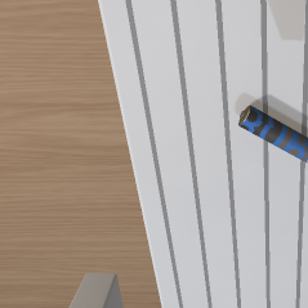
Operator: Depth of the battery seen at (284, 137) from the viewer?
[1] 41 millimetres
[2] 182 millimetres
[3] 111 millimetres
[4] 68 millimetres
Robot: [2]
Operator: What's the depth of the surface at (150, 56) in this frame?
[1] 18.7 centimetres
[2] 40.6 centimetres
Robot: [1]
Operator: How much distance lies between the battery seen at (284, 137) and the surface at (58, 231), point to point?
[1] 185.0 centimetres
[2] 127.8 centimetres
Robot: [2]
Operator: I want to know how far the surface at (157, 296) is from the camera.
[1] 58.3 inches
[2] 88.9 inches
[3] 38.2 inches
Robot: [1]
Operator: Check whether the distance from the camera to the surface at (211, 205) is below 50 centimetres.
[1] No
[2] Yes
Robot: [2]
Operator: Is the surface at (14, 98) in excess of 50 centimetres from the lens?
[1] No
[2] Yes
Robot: [2]
